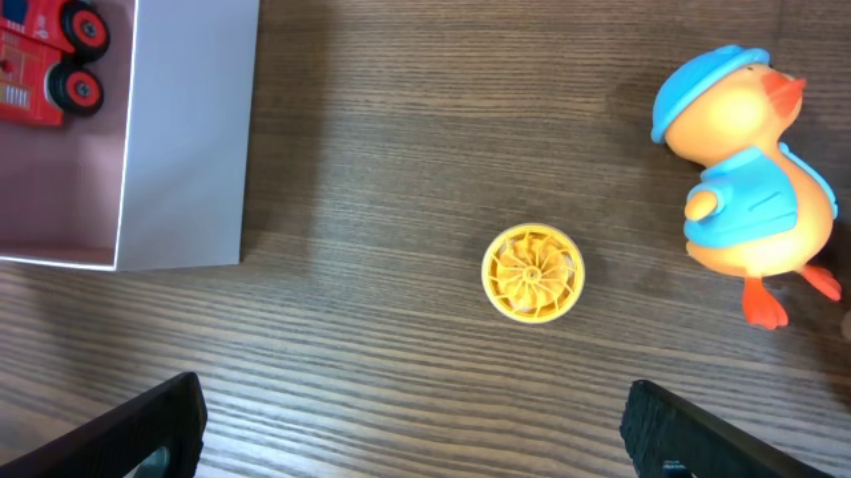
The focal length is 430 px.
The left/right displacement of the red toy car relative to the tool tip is 24 cm to the left.
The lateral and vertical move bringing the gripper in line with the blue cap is 13 cm to the right and 6 cm up.
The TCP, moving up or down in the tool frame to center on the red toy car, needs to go 8 cm up.
